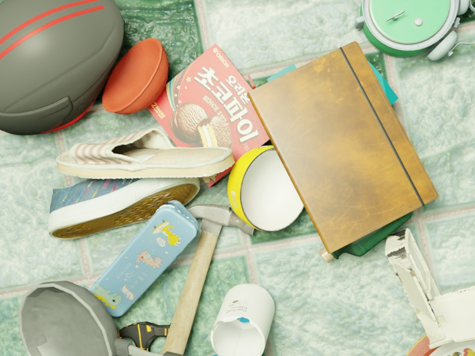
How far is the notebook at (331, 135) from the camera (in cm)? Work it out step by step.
Opposite edges: (304, 64), (385, 226)
Physical size across the line of sight ≈ 23.6 cm
Size in pixels = √((385 - 304)² + (226 - 64)²) = 181 px
Focal length ≈ 550 px
Depth = focal length · physical size / size in pixels = 550 · 23.6 / 181 = 71.7 cm
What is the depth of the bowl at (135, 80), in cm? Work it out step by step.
Opposite edges: (161, 44), (106, 111)
Physical size across the line of sight ≈ 12.2 cm
Size in pixels = √((161 - 106)² + (111 - 44)²) = 87 px
Depth = focal length · physical size / size in pixels = 550 · 12.2 / 87 = 77.1 cm
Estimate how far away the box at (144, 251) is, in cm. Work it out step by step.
Opposite edges: (187, 209), (103, 304)
Physical size across the line of sight ≈ 17.9 cm
Size in pixels = √((187 - 103)² + (304 - 209)²) = 127 px
Depth = focal length · physical size / size in pixels = 550 · 17.9 / 127 = 77.5 cm
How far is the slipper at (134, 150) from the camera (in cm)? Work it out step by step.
Opposite edges: (56, 157), (233, 157)
Physical size across the line of sight ≈ 23.8 cm
Size in pixels = 233 - 56 = 177 px
Depth = focal length · physical size / size in pixels = 550 · 23.8 / 177 = 74.0 cm
